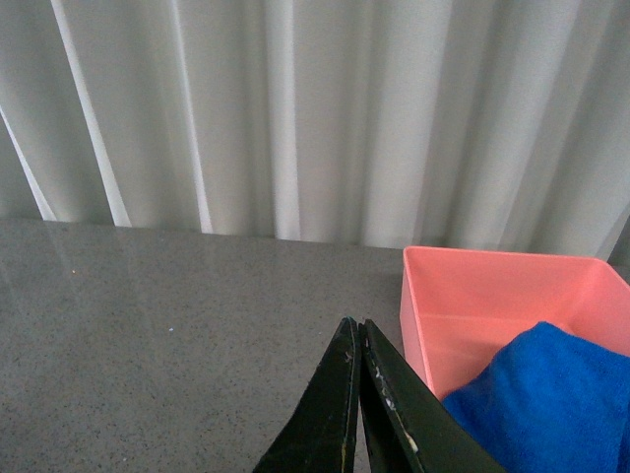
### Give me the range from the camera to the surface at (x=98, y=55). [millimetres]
It's about 556 millimetres away.

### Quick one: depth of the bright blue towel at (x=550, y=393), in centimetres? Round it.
Its depth is about 33 centimetres.

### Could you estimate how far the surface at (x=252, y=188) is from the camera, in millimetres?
It's roughly 689 millimetres from the lens.

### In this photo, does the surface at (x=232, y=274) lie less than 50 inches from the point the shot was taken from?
Yes

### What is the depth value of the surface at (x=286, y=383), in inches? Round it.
It's 17 inches away.

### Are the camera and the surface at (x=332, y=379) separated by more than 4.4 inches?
No

